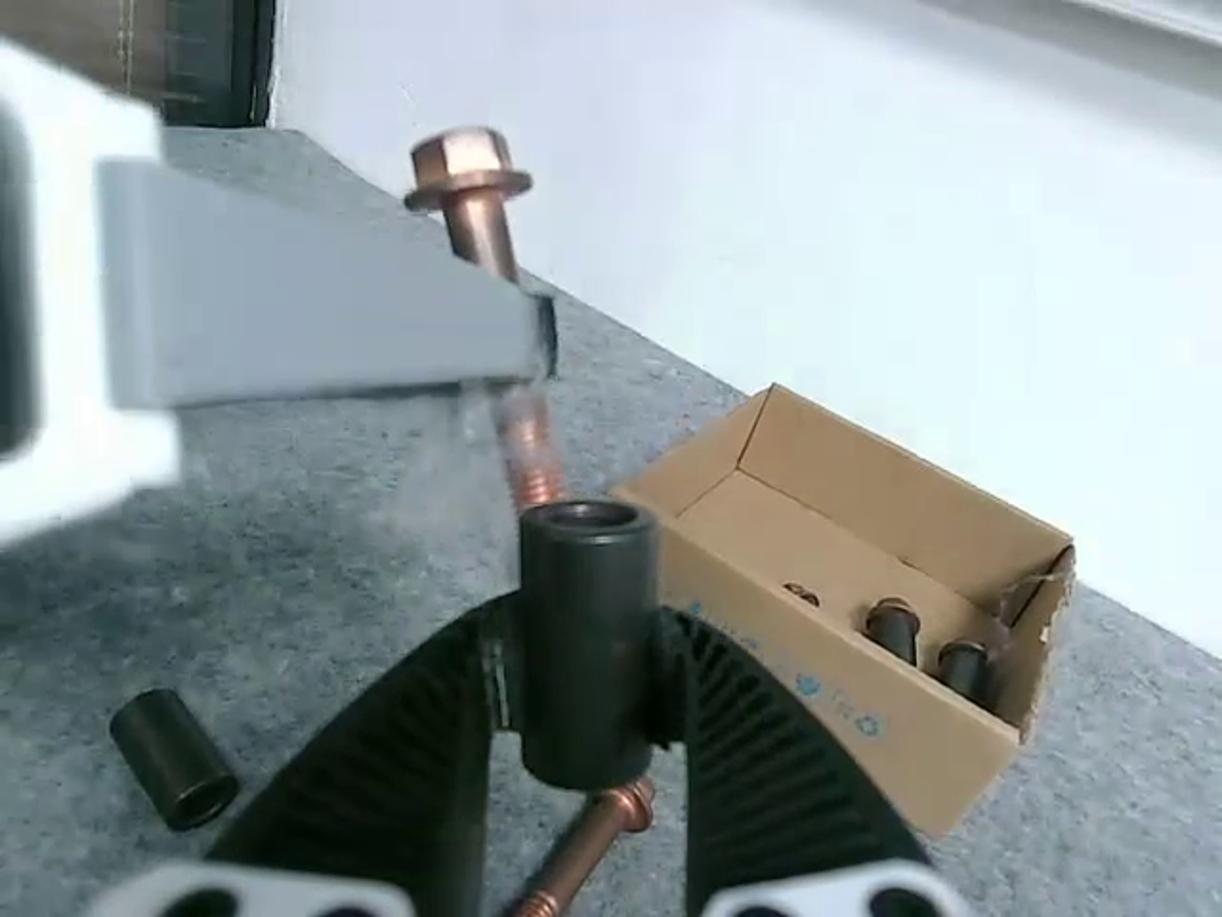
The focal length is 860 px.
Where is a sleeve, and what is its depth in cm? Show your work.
Location: (583, 639)
Opposite edges: (581, 789), (592, 499)
Size in the image = sqrt((592 - 581)**2 + (789 - 499)**2) = 290 px
Physical size ~ 3.9 cm
Distance from the camera = focal length * physical size / size in the image = 860 * 3.9 / 290 = 11.6 cm
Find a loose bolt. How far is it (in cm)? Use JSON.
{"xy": [583, 853], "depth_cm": 22.7}
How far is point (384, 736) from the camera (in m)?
0.09
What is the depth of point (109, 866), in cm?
20.0
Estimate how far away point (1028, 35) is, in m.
0.39
